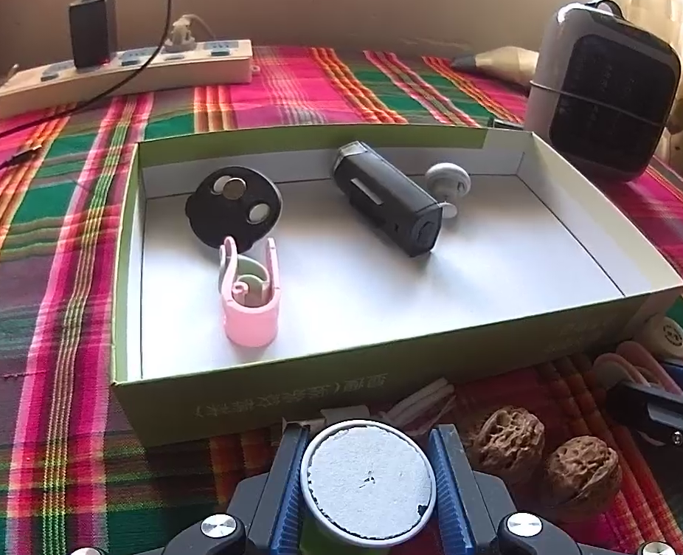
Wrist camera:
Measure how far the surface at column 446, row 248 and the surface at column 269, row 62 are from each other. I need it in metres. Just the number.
0.329

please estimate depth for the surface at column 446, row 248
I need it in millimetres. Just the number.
221

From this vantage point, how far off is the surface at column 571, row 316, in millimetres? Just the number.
151

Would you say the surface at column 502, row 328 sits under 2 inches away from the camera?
Nope.

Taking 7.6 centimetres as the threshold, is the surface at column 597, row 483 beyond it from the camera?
Yep.

